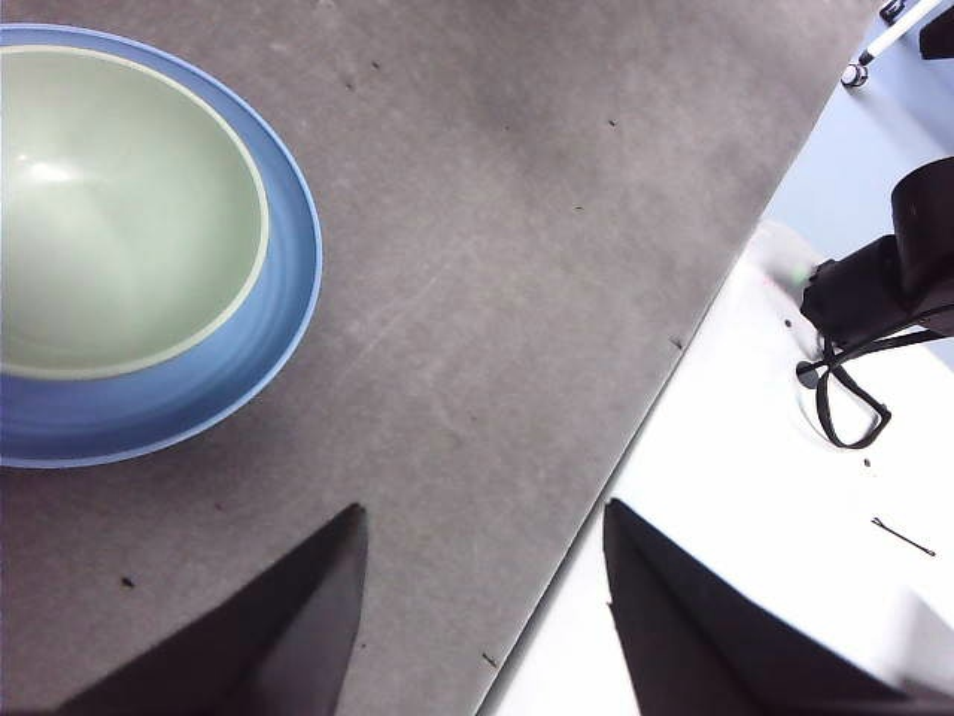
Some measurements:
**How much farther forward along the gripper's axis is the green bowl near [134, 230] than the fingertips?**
The green bowl near [134, 230] is 17.8 cm ahead.

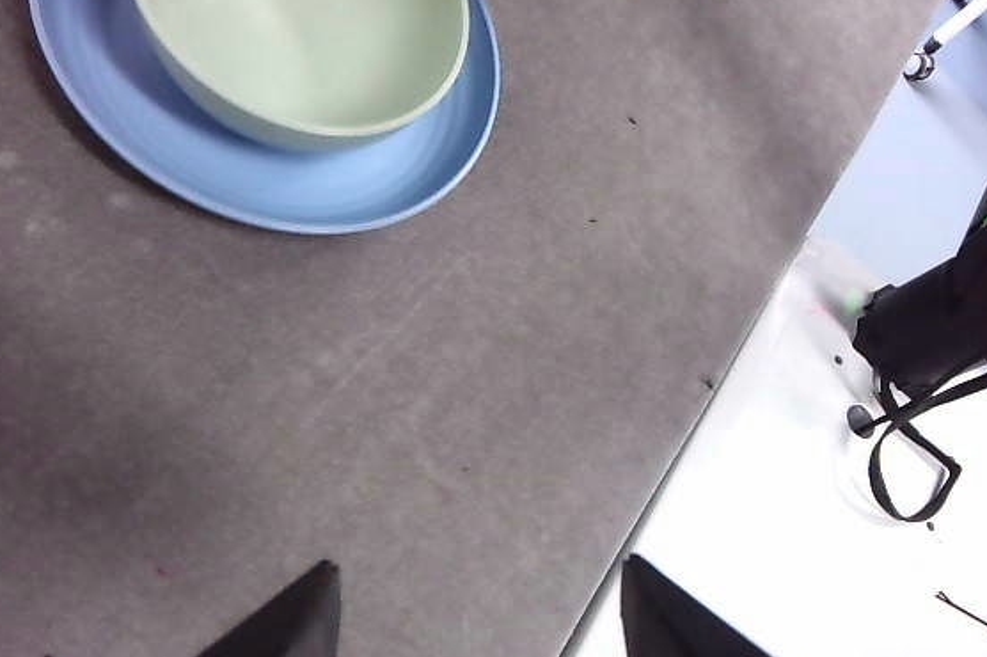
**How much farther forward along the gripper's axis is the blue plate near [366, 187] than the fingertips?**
The blue plate near [366, 187] is 28.1 cm ahead.

